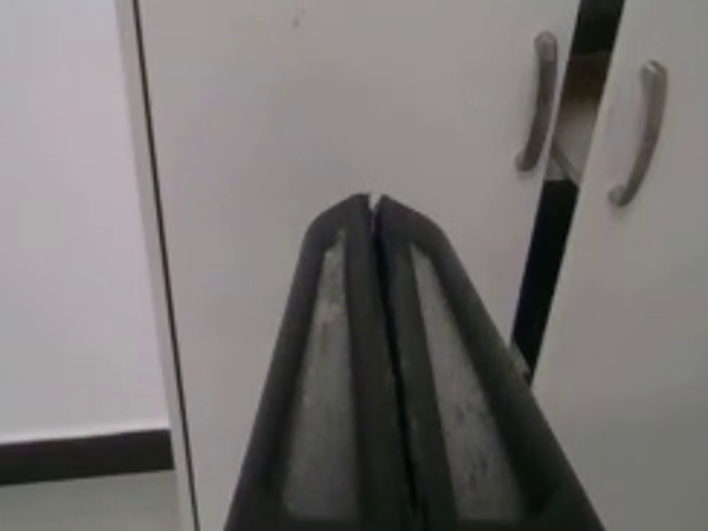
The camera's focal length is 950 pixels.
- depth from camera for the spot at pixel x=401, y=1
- 458 mm
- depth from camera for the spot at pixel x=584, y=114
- 537 mm
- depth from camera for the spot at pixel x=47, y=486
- 1017 mm
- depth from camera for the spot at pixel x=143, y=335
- 923 mm
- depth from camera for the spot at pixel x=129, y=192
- 812 mm
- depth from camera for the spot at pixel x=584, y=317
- 641 mm
